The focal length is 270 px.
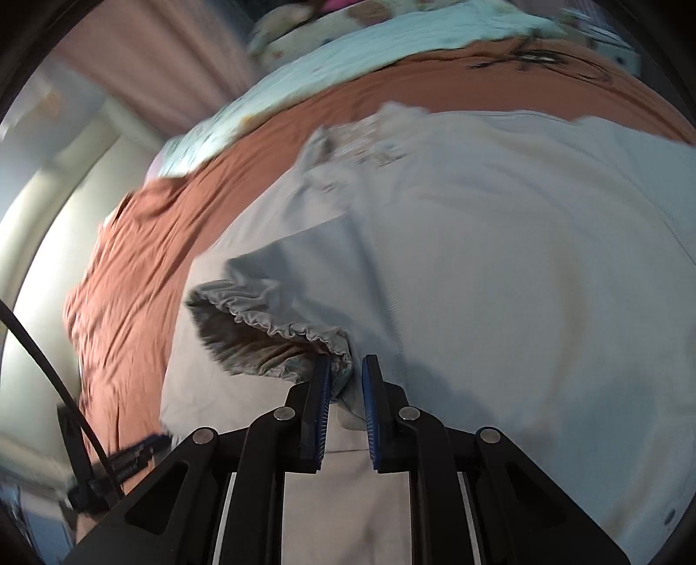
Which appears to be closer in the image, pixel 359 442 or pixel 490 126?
pixel 359 442

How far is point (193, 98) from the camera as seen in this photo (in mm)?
915

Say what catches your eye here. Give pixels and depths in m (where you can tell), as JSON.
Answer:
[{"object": "sleeve", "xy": [270, 321]}, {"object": "garment", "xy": [500, 260], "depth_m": 0.157}, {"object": "brown cover", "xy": [130, 260], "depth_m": 0.513}]

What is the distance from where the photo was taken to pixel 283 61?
34.90 inches

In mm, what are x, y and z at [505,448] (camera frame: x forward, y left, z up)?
(54, -44, -43)

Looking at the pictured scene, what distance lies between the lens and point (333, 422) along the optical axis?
14.3 cm

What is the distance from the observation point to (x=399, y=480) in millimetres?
115

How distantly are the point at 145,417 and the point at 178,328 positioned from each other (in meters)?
0.125

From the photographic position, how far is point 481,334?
137 mm

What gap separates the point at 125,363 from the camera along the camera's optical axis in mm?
324

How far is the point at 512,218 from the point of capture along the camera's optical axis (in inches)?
6.75

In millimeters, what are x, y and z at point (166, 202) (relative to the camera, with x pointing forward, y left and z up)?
(602, 482, 236)

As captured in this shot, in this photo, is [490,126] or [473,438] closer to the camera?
[473,438]

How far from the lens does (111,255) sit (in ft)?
1.648

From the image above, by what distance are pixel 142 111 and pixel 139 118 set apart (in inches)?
1.76

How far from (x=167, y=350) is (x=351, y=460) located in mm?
273

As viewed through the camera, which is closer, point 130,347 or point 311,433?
point 311,433
